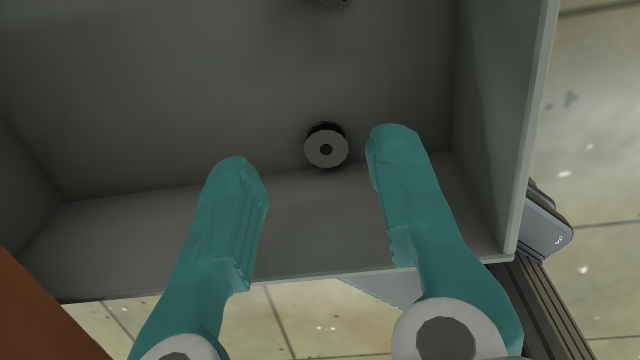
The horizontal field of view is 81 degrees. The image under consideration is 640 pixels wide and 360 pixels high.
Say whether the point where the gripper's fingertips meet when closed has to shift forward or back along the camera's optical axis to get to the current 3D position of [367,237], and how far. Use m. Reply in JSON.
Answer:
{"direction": "forward", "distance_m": 0.024}

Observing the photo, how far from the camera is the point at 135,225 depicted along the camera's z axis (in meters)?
0.181

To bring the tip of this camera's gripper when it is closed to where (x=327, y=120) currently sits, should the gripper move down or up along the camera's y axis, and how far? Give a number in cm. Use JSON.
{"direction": "up", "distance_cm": 2.5}

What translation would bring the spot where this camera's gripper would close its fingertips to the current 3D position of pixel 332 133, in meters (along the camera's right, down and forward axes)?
(0.007, -0.018, 0.047)

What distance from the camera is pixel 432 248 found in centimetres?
7.9

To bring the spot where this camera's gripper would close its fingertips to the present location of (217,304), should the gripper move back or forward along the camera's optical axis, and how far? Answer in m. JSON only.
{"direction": "back", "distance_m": 0.032}

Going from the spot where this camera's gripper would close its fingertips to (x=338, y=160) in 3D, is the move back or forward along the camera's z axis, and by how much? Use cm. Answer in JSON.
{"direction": "forward", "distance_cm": 5.5}

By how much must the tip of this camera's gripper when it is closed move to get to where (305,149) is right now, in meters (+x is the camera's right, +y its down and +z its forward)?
(-0.005, -0.011, 0.052)

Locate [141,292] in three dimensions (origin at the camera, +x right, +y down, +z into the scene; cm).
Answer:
(-7.0, 4.4, 14.6)

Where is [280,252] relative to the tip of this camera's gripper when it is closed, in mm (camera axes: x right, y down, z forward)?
(-14, 32, 26)

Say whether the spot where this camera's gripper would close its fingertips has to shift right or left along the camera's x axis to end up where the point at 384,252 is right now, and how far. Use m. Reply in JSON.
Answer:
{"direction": "right", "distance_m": 0.026}

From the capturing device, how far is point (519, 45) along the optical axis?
3.77 inches

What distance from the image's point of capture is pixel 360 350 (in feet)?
4.832

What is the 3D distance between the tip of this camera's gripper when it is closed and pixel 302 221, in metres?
0.044

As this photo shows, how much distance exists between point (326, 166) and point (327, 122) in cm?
2.1

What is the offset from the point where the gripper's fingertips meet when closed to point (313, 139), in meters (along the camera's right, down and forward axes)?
(-0.001, -0.016, 0.049)

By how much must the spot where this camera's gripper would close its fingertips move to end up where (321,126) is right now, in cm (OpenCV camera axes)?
(0.2, -2.2, 5.1)

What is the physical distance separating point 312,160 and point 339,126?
21mm

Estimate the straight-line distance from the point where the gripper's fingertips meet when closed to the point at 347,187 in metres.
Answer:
0.054

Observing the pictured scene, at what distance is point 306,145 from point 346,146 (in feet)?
0.061
